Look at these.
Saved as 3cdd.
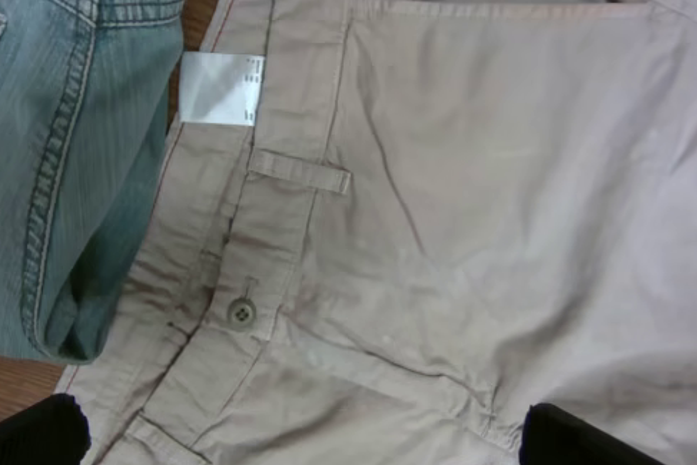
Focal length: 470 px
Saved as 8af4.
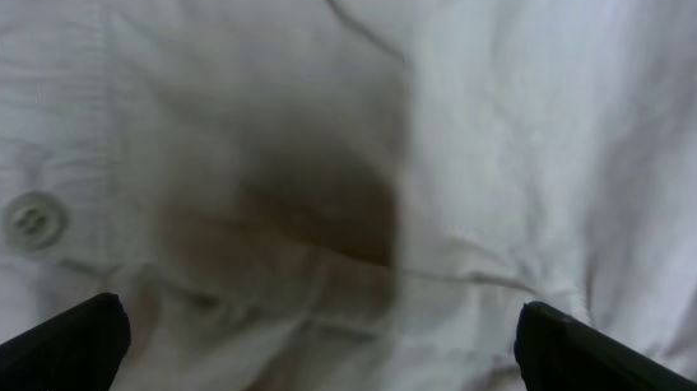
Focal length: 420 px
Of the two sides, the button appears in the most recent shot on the left.
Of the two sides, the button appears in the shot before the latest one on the left.
